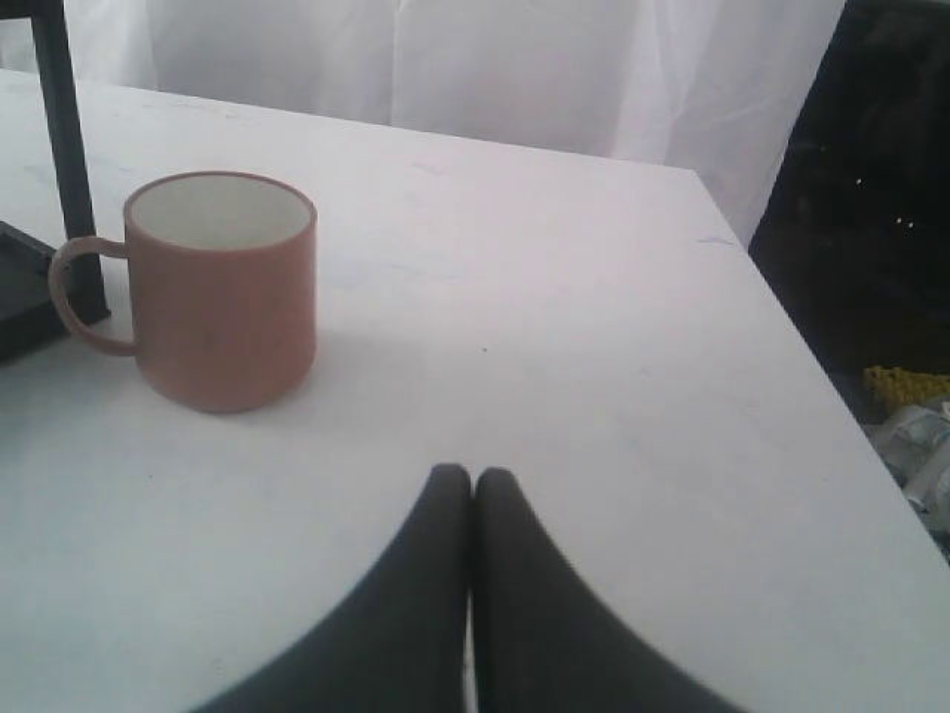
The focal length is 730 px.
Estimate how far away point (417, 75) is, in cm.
78.3
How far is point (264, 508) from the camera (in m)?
0.319
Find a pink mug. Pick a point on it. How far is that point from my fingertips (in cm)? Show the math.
Where the fingertips would meet: at (469, 520), depth: about 12.0 cm
Pink mug: at (224, 290), depth: about 31.4 cm
Forward = object depth - fingertip depth = 31.4 - 12.0 = 19.4 cm
Right of the fingertips: about -10.6 cm
Down from the fingertips: about -4.7 cm
Distance = sqrt(forward^2 + right^2 + down^2) = sqrt(19.4^2 + (-10.6)^2 + (-4.7)^2) = 22.6 cm
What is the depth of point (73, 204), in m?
0.360
